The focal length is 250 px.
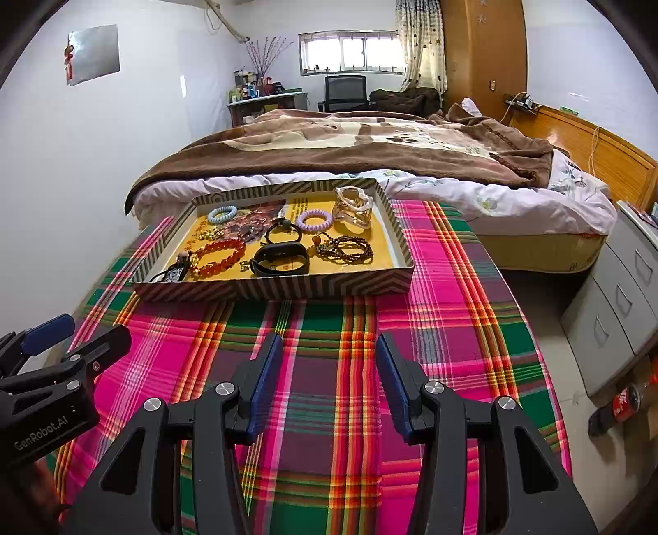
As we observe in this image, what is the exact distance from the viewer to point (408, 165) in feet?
2.303

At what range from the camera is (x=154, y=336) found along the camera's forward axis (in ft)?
0.729

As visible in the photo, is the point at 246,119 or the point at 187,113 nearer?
the point at 187,113

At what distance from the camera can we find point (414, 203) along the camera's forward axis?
397 mm

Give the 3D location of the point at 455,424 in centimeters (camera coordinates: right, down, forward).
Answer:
(3.7, 4.3, 5.7)

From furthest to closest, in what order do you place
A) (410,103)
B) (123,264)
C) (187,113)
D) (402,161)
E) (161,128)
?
(410,103)
(187,113)
(161,128)
(402,161)
(123,264)

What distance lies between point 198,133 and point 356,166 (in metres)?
1.812

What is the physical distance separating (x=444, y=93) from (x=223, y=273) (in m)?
2.784

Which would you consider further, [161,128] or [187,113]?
[187,113]

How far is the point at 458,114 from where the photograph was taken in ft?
4.749

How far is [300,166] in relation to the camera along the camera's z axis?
2.248 feet

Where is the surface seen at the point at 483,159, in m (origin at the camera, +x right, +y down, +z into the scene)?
(0.637, -0.476, 0.809)

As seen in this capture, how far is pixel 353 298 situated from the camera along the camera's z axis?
0.251 m

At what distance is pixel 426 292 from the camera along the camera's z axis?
25.1 cm

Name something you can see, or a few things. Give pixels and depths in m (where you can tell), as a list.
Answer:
- plaid cloth (432, 287): 0.255 m
- grey drawer cabinet (617, 296)
- cola bottle (621, 405)

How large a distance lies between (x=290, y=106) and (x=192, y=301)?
8.446 ft

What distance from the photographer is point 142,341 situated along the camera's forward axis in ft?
0.712

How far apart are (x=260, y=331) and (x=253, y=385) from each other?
0.504 ft
